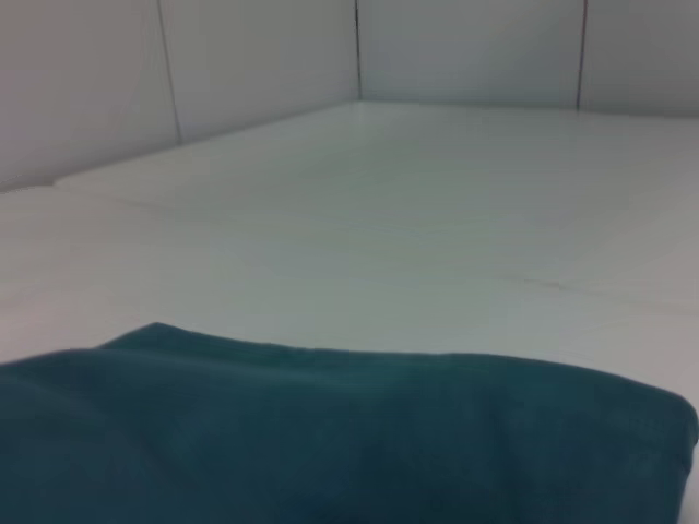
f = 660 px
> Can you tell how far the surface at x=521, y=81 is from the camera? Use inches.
39.3 inches
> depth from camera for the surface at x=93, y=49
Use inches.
31.4 inches
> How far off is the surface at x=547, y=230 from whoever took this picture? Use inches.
19.7 inches
